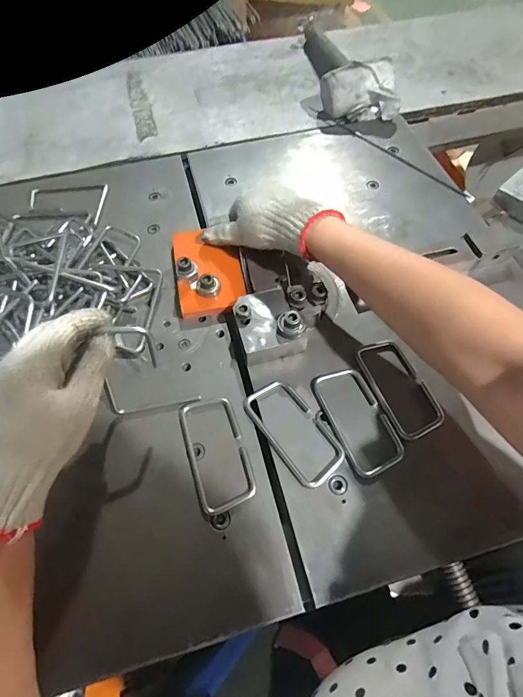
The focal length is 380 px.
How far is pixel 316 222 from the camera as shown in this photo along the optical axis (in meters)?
0.364

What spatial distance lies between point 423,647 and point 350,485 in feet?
0.396

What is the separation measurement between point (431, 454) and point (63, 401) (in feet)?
1.032

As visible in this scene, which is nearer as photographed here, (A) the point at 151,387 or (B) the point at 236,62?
(A) the point at 151,387

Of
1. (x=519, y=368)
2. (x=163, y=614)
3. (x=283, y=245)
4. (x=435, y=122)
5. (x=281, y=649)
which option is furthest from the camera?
(x=435, y=122)

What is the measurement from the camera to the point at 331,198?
540mm

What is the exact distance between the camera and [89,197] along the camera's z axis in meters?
0.534

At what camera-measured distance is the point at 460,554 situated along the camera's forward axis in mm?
307

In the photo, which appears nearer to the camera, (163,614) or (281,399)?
(163,614)

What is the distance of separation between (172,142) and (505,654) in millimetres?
690

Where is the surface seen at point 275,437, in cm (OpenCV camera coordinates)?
(1.3, 8.5, 36.2)

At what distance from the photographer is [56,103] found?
2.109 ft

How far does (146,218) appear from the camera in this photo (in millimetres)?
513

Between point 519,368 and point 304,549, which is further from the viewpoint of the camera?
point 304,549

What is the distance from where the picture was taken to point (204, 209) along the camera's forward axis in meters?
0.523

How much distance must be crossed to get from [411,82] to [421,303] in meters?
0.624

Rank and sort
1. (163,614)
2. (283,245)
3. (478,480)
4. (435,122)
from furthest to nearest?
(435,122), (283,245), (478,480), (163,614)

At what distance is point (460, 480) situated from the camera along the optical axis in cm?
34.0

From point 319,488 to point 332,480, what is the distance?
0.050 feet

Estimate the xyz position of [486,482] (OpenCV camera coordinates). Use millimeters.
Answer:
(201, 120, 339)

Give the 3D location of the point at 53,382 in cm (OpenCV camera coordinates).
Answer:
(-14.9, 2.5, 27.2)

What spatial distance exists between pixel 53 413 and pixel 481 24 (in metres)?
1.127
